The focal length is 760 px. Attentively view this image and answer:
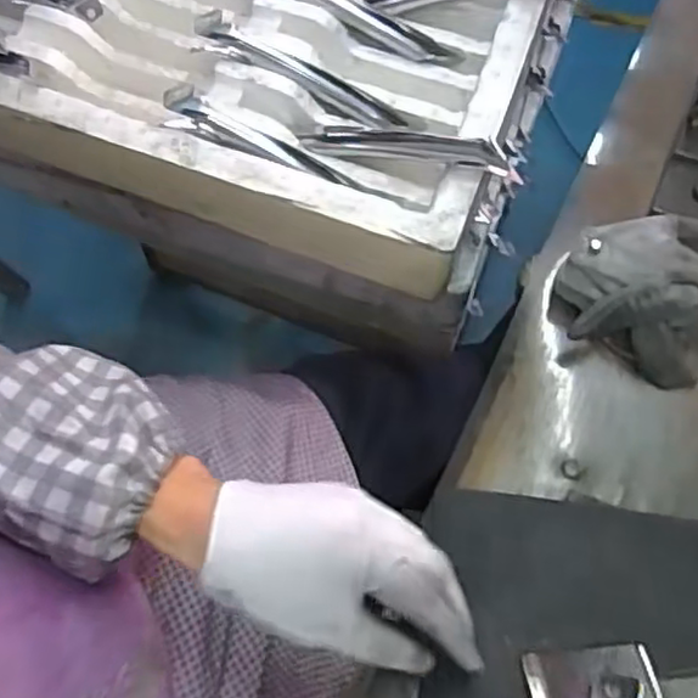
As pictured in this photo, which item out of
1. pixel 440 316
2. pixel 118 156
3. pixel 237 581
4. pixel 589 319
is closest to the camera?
pixel 237 581

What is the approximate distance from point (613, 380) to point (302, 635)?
0.238 metres

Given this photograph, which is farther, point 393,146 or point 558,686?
point 393,146

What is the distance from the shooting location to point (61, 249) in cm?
140.4

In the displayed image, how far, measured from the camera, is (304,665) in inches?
22.64

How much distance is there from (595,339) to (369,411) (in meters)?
0.279

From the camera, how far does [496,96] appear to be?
508 mm

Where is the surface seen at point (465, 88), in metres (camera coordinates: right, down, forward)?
(0.086, -0.196, 0.552)

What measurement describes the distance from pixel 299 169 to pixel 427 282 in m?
0.114

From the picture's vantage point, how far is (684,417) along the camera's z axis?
47.2cm

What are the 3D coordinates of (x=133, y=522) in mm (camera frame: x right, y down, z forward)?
(-105, 79, 380)

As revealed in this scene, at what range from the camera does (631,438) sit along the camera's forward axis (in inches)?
18.51

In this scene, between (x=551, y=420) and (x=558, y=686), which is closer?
(x=558, y=686)

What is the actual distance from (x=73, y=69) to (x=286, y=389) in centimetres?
32.6

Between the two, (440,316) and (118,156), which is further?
(440,316)

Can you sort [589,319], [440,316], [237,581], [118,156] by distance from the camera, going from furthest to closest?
[440,316] → [118,156] → [589,319] → [237,581]

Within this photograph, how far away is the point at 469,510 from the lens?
462 millimetres

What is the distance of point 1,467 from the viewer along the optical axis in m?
0.367

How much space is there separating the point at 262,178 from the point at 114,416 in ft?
0.607

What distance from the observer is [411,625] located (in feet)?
1.285

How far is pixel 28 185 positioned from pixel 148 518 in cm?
45.6

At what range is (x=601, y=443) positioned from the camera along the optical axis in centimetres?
46.8

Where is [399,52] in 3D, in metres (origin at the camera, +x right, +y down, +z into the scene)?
(0.038, -0.227, 0.554)
